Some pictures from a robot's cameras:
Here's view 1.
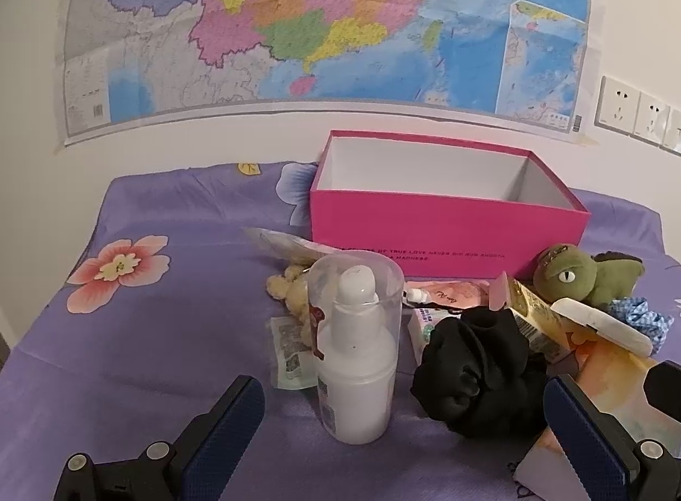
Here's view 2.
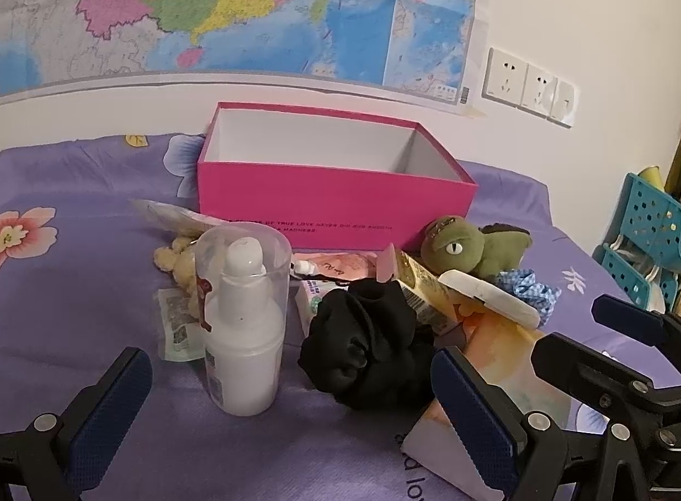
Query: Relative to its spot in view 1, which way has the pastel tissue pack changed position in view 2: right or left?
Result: Left.
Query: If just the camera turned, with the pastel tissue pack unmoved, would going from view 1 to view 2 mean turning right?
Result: Yes.
